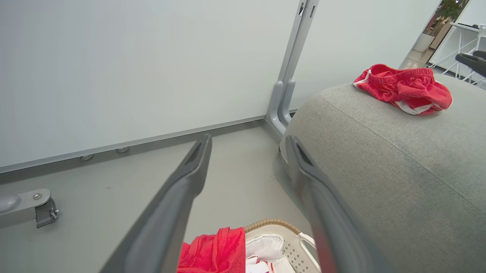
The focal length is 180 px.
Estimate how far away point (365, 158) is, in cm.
37.2
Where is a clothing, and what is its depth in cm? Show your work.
Position in the image: (407, 87)
Edge pixels: (401, 109), (404, 69)
Apparent span = √((404 − 401)² + (109 − 69)²) = 40 px
Actual span ≈ 8.9 cm
Depth = focal length × actual span / apparent span = 180 × 8.9 / 40 = 40.0 cm
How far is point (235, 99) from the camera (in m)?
0.682
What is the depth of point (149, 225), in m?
0.061
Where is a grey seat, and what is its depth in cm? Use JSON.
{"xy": [400, 160], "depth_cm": 33.3}
